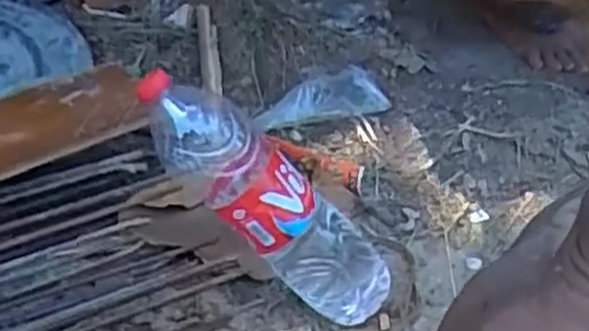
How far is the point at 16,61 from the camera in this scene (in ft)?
3.835

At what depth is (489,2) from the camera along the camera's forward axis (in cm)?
110.6

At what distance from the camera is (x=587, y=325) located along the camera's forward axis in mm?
132

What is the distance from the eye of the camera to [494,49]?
114.4 cm

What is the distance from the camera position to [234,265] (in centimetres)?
79.2

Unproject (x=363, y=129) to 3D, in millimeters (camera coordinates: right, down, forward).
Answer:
(89, -47, 1021)

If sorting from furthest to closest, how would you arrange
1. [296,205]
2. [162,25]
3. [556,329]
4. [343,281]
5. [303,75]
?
1. [162,25]
2. [303,75]
3. [343,281]
4. [296,205]
5. [556,329]

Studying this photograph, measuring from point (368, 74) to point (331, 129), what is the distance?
10.4 centimetres

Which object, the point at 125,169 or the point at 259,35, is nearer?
the point at 125,169

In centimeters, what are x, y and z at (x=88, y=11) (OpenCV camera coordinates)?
(-33.1, -24.9, 130.5)

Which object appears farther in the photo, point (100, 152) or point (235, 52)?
point (235, 52)

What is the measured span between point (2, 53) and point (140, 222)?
1.718ft

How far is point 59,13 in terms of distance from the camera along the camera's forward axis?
4.301 feet

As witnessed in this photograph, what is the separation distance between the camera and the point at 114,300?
2.722 feet

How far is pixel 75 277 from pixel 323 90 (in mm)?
399

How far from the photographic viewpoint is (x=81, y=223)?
0.821 meters

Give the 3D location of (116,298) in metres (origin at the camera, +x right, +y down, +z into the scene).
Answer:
(-0.180, 0.135, 0.829)

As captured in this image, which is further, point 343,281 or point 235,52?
point 235,52

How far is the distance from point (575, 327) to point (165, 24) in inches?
44.10

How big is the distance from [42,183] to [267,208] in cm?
24.8

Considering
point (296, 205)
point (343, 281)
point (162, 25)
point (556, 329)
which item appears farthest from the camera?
point (162, 25)

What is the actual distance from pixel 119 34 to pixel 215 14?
0.492 feet

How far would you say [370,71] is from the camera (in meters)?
1.115
